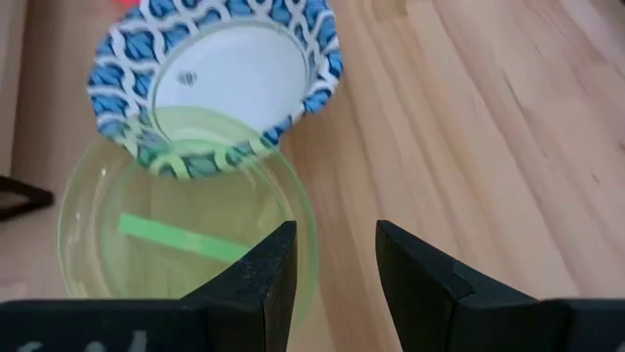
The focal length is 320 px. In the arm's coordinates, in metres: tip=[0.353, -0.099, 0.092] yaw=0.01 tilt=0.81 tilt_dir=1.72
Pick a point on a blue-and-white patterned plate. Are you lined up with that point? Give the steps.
Blue-and-white patterned plate: at (220, 73)
Spot straight below the gripper: (348, 274)
Gap right in the image ≈ -0.100 m
Gap up in the image ≈ 0.163 m
Image right, in the arm's axes = (cos(yaw), sin(yaw)) = (cos(0.01), sin(0.01)) = (1.000, 0.010)
Image up, in the arm's axes = (-sin(yaw), cos(yaw)) = (-0.010, 1.000)
Move = gap right · image right + gap up · image up = -0.100 · (1.000, 0.010) + 0.163 · (-0.010, 1.000) = (-0.102, 0.162) m
New position = tip + move = (0.353, -0.099) + (-0.102, 0.162) = (0.251, 0.063) m
Length of the move = √((-0.102)² + 0.162²) = 0.191 m
Lined up (within 0.02 m)? 0.191 ≥ 0.02, so no
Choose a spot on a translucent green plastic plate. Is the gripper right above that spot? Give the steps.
Translucent green plastic plate: at (186, 230)
Spot straight below the gripper: (348, 274)
Gap right in the image ≈ -0.111 m
Gap up in the image ≈ 0.030 m
Image right, in the arm's axes = (cos(yaw), sin(yaw)) = (cos(0.01), sin(0.01)) = (1.000, 0.010)
Image up, in the arm's axes = (-sin(yaw), cos(yaw)) = (-0.010, 1.000)
Move = gap right · image right + gap up · image up = -0.111 · (1.000, 0.010) + 0.030 · (-0.010, 1.000) = (-0.111, 0.029) m
New position = tip + move = (0.353, -0.099) + (-0.111, 0.029) = (0.242, -0.070) m
Length of the move = √((-0.111)² + 0.029²) = 0.115 m
Lined up (within 0.02 m)? 0.115 ≥ 0.02, so no
